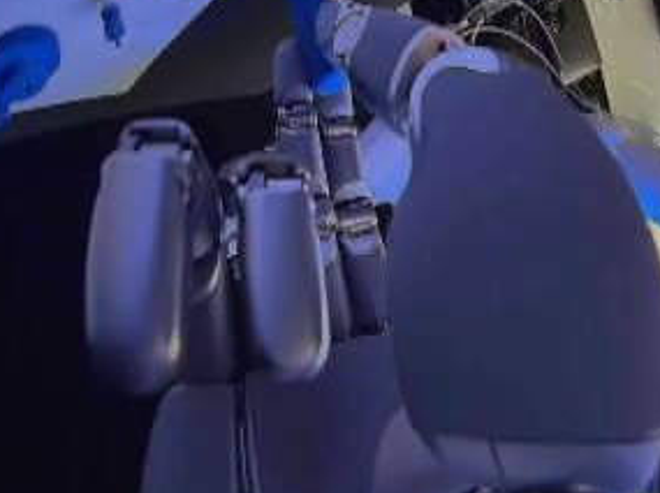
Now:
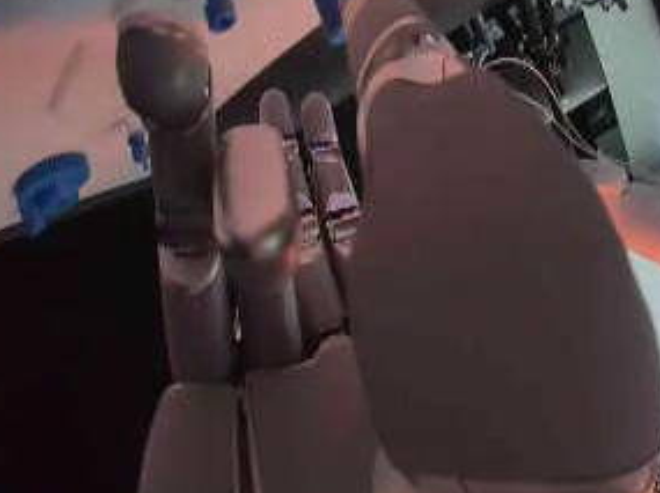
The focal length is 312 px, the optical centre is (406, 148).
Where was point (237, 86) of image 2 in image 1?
out of view
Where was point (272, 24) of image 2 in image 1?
out of view
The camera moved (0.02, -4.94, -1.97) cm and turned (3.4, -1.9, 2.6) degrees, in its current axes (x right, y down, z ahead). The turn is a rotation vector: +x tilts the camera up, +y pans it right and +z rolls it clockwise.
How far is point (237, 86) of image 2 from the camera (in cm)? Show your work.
In image 1: out of view, so can't triangulate
Depth by eye ≈ 25.8 cm
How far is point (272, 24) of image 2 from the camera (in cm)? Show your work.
In image 1: out of view, so can't triangulate
Depth by eye ≈ 19.5 cm
